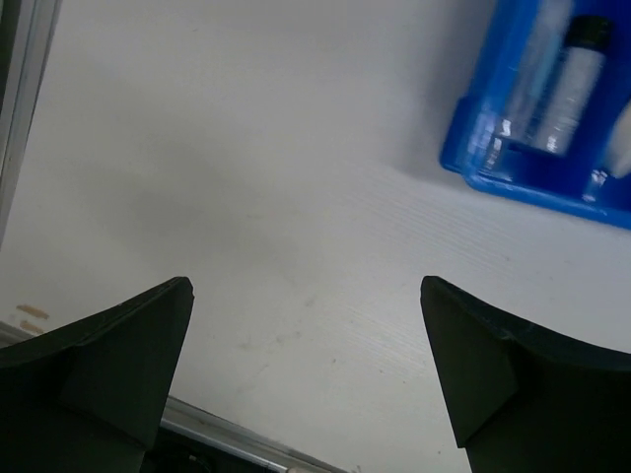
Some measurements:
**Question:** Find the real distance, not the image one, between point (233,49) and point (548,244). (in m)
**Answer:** roughly 0.306 m

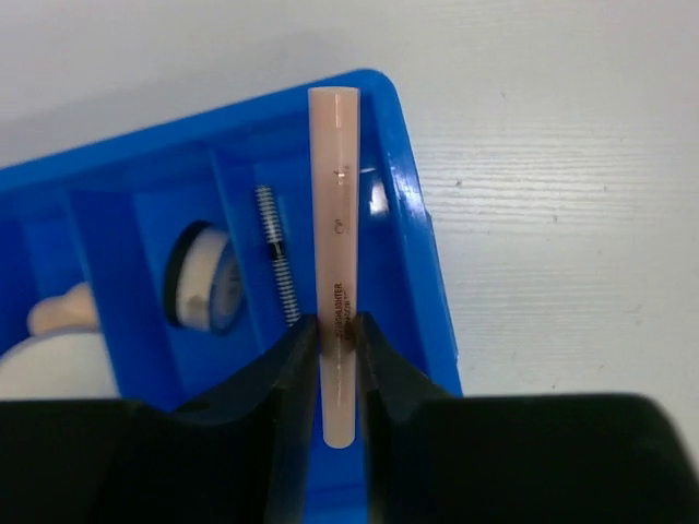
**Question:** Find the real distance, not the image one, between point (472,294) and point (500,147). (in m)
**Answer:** roughly 0.090 m

